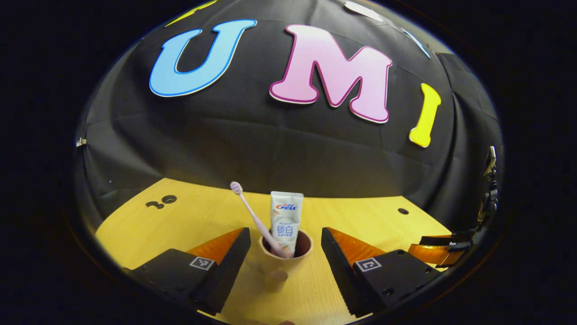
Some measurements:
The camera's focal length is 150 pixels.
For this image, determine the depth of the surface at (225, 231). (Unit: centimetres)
26.6 centimetres
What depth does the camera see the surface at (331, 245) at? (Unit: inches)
4.2 inches
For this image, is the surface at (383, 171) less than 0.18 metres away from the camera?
no
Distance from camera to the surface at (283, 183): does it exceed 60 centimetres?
no
